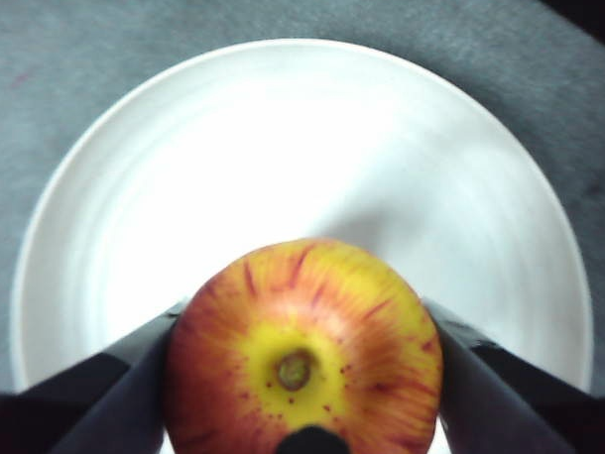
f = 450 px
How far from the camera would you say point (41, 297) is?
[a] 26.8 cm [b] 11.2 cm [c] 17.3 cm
c
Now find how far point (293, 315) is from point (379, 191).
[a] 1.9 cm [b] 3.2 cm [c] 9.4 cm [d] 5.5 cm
c
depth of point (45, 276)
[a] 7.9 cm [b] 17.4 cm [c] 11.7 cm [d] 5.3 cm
b
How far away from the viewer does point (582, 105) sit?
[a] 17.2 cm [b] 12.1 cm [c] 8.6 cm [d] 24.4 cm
a
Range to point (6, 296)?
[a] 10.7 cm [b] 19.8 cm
b
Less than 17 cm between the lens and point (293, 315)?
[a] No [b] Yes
b
